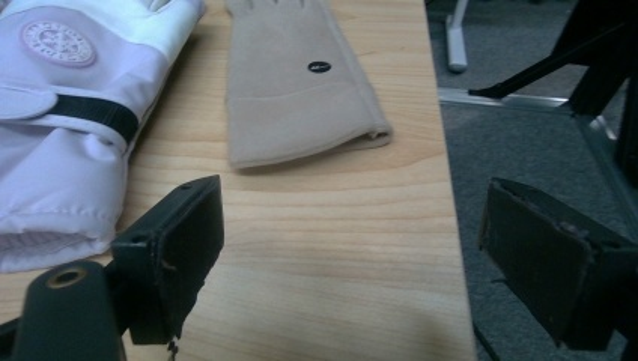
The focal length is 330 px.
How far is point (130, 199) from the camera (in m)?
0.155
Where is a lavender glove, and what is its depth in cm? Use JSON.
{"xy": [89, 53], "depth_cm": 17.3}
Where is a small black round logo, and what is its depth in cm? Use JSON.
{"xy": [318, 66], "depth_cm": 20.4}
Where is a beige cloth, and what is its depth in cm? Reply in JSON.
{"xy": [304, 110], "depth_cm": 17.7}
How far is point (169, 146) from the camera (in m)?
0.178
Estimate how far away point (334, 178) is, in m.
0.160
